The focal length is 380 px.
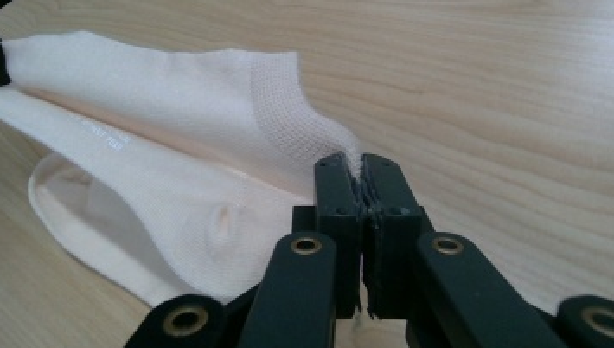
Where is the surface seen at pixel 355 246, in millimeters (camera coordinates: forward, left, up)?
(78, -10, -15)

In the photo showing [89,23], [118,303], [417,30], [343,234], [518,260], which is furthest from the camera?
[89,23]

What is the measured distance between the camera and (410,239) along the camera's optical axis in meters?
0.08

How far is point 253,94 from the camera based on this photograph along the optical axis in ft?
0.38

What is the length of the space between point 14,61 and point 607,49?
0.31 metres

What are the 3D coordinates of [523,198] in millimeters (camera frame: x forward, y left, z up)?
(160, -95, -11)

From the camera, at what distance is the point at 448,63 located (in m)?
0.21

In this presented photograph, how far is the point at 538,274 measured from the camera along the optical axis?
5.62 inches

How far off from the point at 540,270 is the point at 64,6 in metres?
0.46

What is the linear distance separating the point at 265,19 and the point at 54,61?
151mm

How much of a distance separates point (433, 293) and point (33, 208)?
24.3cm

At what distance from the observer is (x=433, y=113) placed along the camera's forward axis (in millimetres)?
197

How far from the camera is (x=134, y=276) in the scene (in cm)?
18.7

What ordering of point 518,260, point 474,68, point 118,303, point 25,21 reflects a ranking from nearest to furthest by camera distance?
point 518,260
point 118,303
point 474,68
point 25,21

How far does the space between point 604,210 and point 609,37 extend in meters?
0.11

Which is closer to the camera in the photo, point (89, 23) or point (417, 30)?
point (417, 30)

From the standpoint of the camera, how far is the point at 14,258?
0.21 meters

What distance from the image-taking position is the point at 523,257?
148 millimetres

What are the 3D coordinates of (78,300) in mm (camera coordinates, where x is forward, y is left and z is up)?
(189, 111, -62)

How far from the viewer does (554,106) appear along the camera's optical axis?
7.12 inches

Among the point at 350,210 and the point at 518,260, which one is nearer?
the point at 350,210

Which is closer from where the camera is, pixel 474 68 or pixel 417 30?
pixel 474 68
